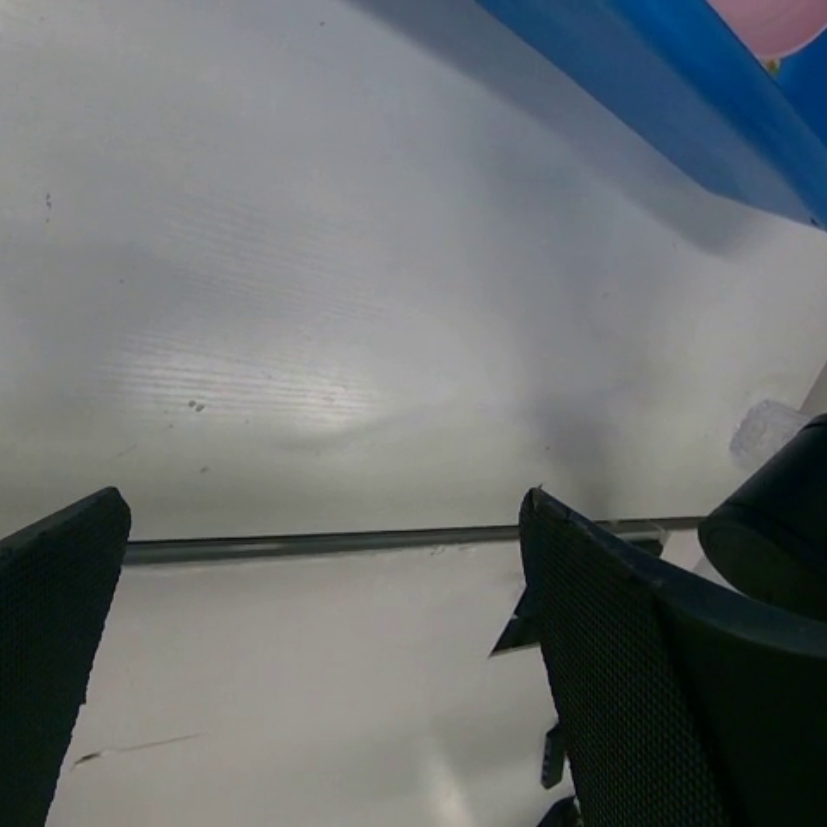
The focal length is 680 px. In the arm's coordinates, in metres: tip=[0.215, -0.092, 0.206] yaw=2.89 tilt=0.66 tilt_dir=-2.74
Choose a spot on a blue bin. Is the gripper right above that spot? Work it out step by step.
Blue bin: pixel (796, 145)
Going straight down, the gripper lands at: (99, 273)
Error right in the picture: about 0.253 m
Error up in the picture: about 0.055 m
Picture right, in the arm's axes = (cos(yaw), sin(yaw)) = (cos(2.89), sin(2.89)) = (-0.969, 0.249)
Picture up, in the arm's axes = (-sin(yaw), cos(yaw)) = (-0.249, -0.969)
Move = error right * picture right + error up * picture up = 0.253 * (-0.969, 0.249) + 0.055 * (-0.249, -0.969) = (-0.259, 0.010) m
Target = tip + move = (0.215, -0.092) + (-0.259, 0.010) = (-0.044, -0.082) m
Distance to move = sqrt((-0.259)^2 + 0.010^2) = 0.259 m
Lined up (within 0.02 m)? 0.259 >= 0.02, so no
